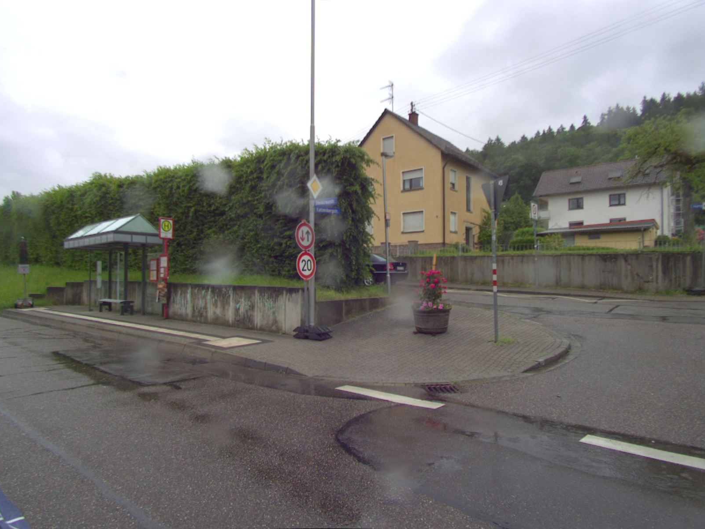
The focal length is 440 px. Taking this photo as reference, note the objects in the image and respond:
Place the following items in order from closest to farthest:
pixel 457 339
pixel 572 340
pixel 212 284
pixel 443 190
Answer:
pixel 572 340
pixel 457 339
pixel 212 284
pixel 443 190

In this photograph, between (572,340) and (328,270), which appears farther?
(328,270)

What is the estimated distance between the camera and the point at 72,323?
41.8 ft

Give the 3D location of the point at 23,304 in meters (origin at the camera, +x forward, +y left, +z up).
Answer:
(17.13, 13.38, -1.58)

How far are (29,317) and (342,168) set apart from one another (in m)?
12.3

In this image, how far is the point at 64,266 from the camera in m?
23.0

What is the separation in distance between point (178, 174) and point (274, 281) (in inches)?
250

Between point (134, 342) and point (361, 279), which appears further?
point (361, 279)

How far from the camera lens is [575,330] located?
9141 mm

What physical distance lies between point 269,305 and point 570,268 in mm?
11741

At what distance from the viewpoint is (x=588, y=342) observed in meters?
8.11

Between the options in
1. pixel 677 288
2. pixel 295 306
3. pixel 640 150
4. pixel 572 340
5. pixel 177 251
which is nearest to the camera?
pixel 572 340

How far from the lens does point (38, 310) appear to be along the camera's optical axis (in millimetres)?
17175

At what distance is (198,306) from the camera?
12094 mm

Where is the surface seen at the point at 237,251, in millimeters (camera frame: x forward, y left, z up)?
(14520, 3853, 421)

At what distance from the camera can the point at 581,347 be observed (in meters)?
7.66

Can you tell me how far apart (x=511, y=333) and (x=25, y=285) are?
73.7 feet

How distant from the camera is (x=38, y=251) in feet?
84.9

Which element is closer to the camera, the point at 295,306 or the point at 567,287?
the point at 295,306

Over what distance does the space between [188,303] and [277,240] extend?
124 inches

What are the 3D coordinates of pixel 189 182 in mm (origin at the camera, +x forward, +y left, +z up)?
(15467, 5858, 2865)

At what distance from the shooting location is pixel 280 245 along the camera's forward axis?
1328cm

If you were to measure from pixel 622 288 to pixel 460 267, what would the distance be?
5.80 meters
